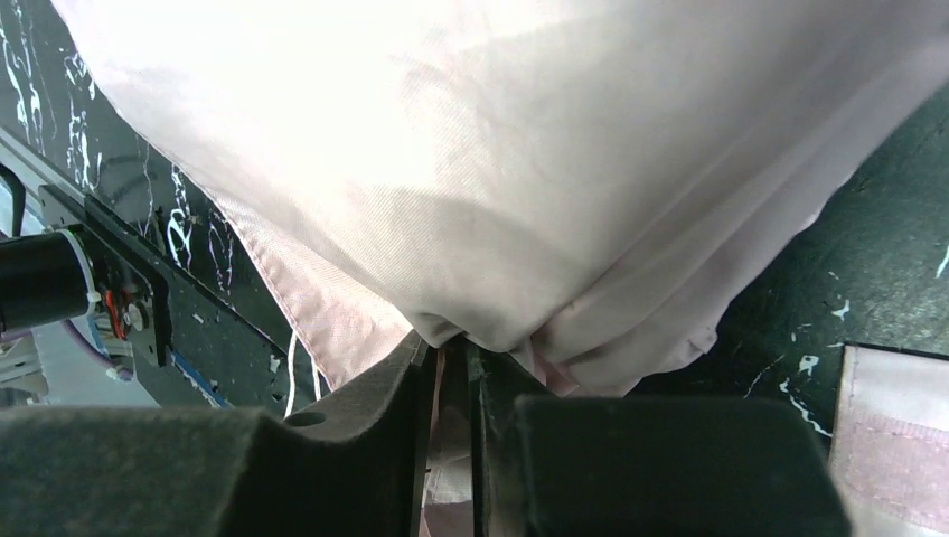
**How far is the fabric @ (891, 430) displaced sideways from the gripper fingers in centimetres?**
Right 9.1 centimetres

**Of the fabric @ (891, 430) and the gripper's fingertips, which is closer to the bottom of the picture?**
The fabric @ (891, 430)

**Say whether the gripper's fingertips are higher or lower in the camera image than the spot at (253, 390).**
Higher

